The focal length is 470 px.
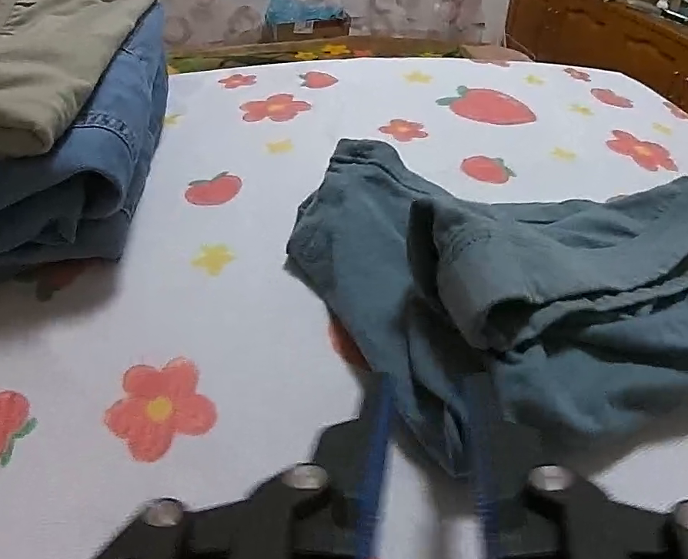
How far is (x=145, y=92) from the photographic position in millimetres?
234

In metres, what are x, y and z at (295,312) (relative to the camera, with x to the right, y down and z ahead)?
(-0.021, 0.014, 0.201)

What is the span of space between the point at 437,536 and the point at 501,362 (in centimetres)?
6.0

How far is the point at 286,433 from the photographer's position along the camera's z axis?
16.0 centimetres

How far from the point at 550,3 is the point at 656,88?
727 millimetres

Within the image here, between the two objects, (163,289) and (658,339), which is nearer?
(658,339)

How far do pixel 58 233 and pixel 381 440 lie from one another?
0.177 meters

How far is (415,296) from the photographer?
176mm

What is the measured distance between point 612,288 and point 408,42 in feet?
4.895

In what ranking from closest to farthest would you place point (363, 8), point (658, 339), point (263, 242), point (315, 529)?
point (315, 529), point (658, 339), point (263, 242), point (363, 8)

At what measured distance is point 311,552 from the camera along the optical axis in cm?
6.8

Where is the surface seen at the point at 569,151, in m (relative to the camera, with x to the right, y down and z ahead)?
(0.165, -0.097, 0.319)

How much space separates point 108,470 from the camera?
0.476 ft

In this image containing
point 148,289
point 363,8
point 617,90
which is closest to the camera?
point 148,289

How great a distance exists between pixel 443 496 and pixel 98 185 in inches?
7.45

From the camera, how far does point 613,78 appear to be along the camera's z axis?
0.471 m

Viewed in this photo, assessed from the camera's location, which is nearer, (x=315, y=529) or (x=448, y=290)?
(x=315, y=529)

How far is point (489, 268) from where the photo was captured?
14.4cm

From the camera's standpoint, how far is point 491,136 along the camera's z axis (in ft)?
1.078

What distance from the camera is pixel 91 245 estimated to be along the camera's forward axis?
20.8 cm

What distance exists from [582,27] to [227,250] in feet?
6.598

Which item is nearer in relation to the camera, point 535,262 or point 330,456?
point 330,456

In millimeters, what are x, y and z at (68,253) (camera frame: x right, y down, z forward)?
(-134, -11, 202)
